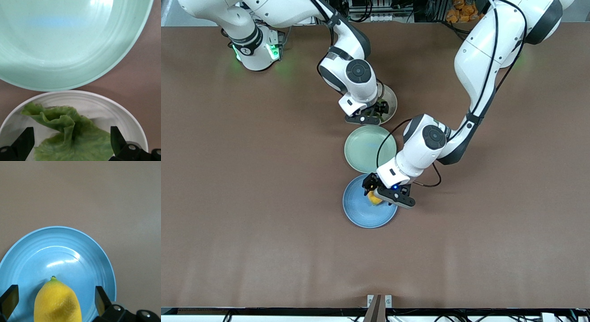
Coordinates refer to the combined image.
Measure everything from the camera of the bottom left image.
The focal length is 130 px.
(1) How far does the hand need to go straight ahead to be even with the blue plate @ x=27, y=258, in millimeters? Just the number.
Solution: 45
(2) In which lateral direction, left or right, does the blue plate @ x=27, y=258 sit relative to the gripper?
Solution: left
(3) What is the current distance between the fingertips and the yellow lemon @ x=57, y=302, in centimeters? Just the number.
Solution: 1.8
